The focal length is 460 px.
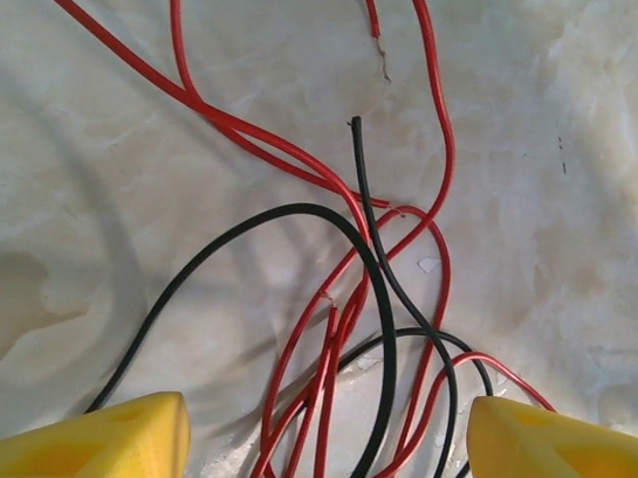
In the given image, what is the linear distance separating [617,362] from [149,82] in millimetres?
293

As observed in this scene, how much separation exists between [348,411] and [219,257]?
8.0 cm

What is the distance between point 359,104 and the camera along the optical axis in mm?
190

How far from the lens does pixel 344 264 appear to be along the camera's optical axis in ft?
0.553

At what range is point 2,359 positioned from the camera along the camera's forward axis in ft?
0.416

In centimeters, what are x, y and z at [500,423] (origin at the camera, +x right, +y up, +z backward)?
(3.1, -3.2, -7.7)

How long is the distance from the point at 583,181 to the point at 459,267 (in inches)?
4.40

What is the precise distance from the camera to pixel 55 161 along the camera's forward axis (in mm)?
136

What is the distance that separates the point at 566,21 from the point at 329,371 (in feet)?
0.791

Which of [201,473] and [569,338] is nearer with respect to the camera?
[201,473]

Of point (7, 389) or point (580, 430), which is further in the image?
point (7, 389)

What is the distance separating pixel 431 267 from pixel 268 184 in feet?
0.274

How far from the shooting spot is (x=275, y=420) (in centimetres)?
16.4

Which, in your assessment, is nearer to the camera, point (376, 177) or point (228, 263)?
point (228, 263)

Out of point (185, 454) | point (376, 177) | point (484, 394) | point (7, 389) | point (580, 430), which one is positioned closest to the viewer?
point (580, 430)

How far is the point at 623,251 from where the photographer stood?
0.280 meters

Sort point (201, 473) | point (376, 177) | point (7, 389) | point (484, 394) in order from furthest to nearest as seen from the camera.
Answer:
point (484, 394)
point (376, 177)
point (201, 473)
point (7, 389)

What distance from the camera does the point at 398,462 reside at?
18.3cm

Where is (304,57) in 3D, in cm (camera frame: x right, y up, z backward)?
(-0.5, 7.0, -17.9)

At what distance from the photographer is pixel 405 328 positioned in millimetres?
191

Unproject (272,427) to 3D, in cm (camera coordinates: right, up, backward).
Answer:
(-1.7, -6.7, -16.3)

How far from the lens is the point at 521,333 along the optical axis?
0.757ft

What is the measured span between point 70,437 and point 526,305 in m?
0.217
